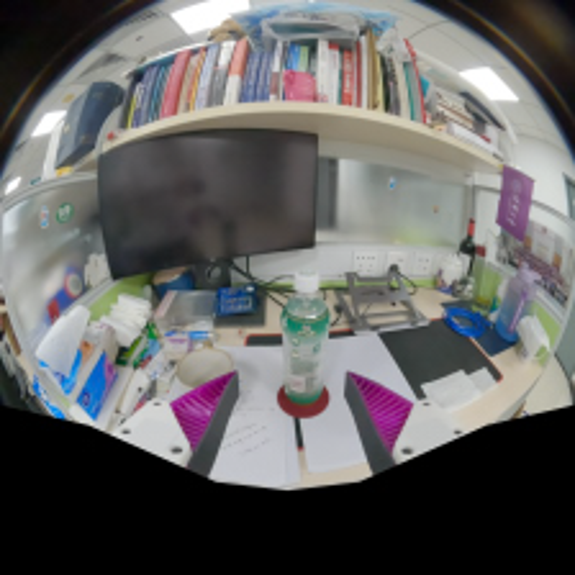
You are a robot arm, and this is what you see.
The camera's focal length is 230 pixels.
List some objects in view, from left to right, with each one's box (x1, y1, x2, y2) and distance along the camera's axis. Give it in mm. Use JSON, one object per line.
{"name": "black monitor", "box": [98, 128, 318, 280], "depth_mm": 459}
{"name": "red round coaster", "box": [277, 388, 329, 418], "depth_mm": 323}
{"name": "green plastic bottle", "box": [282, 272, 329, 403], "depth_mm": 257}
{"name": "white paper sheet", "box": [300, 334, 416, 472], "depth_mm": 270}
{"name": "metal laptop stand", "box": [336, 264, 429, 334], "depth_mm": 599}
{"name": "black mat", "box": [380, 321, 503, 398], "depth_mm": 419}
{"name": "blue cable coil", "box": [444, 308, 488, 339], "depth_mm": 537}

